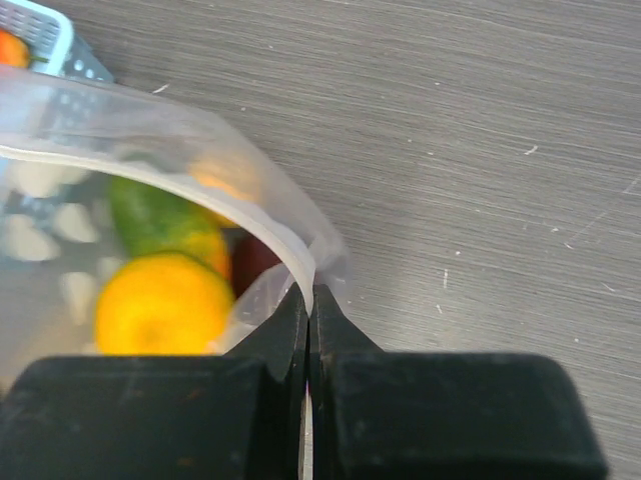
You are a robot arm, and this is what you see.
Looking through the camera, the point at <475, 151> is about 346 mm away.
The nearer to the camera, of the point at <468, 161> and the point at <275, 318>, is the point at <275, 318>.
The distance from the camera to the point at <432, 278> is 341 mm.
